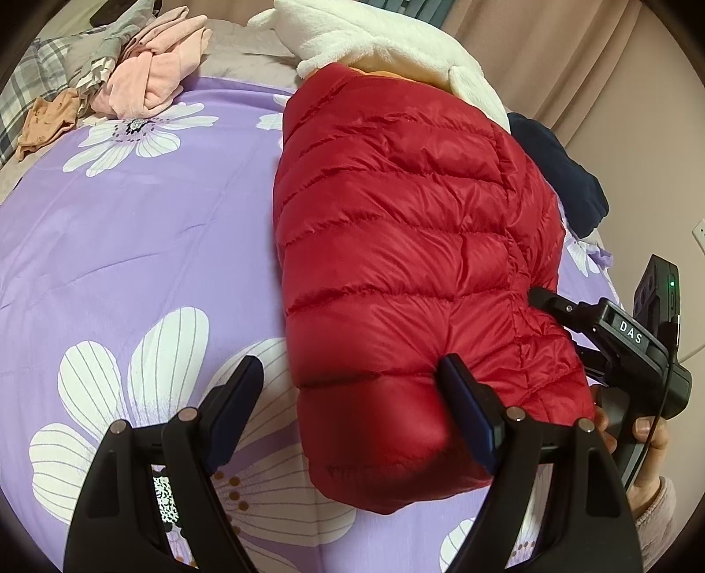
navy garment (x, y): <560, 172>
bed position in the image: <131, 246>
